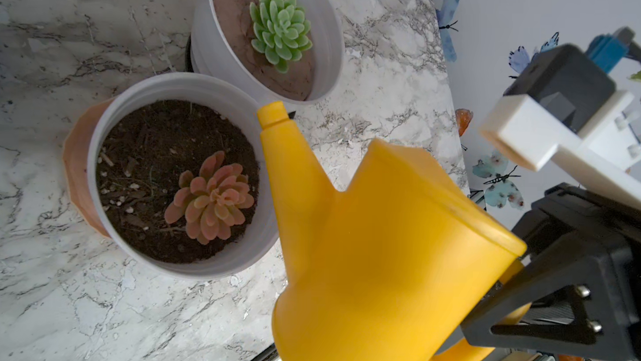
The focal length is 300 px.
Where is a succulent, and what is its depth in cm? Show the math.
Position in the image: (282, 28)
Edges: (256, 50), (299, 6)
Span in the image = √((299 − 256)² + (50 − 6)²) = 62 px
Actual span ≈ 5.3 cm
Depth = focal length × actual span / span in the image = 300 × 5.3 / 62 = 25.6 cm
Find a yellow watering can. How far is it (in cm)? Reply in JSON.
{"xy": [402, 297], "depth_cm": 13.5}
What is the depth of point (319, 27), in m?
0.299
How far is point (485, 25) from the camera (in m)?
0.668
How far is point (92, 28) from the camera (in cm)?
25.9
